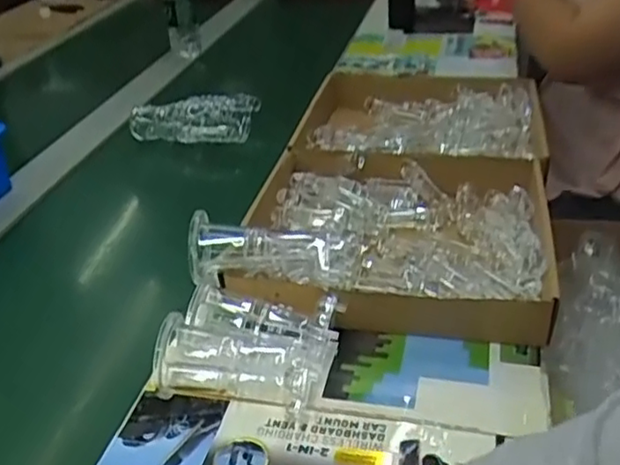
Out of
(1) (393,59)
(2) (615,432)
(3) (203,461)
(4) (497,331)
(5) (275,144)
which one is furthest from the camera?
(1) (393,59)

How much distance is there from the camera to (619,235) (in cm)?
83.9

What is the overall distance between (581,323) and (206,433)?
20.85 inches

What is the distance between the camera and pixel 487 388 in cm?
54.7

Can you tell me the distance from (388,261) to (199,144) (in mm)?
459

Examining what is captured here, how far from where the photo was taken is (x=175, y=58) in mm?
1462

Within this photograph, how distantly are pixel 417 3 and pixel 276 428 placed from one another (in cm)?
143.0

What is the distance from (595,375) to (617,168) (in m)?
0.324

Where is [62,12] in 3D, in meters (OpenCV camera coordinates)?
(-0.713, -0.634, 1.900)

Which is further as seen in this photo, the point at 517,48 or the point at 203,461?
the point at 517,48

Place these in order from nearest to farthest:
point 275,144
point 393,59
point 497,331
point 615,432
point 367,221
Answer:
point 615,432 < point 497,331 < point 367,221 < point 275,144 < point 393,59

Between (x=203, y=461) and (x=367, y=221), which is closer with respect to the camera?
(x=203, y=461)

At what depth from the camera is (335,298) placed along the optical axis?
0.583 metres

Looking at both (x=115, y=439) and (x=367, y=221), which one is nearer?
(x=115, y=439)

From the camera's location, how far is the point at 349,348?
59.4 cm

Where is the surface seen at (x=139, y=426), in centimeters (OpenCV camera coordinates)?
(-14.0, 15.9, 54.0)

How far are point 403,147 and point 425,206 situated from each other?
12.4 centimetres

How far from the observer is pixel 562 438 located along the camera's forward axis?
0.857ft

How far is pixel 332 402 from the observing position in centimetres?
54.6

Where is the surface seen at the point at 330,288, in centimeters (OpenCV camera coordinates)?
(1.9, 5.0, 59.0)

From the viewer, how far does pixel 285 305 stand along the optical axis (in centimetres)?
60.9

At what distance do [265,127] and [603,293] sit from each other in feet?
1.879

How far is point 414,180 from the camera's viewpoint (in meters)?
0.789
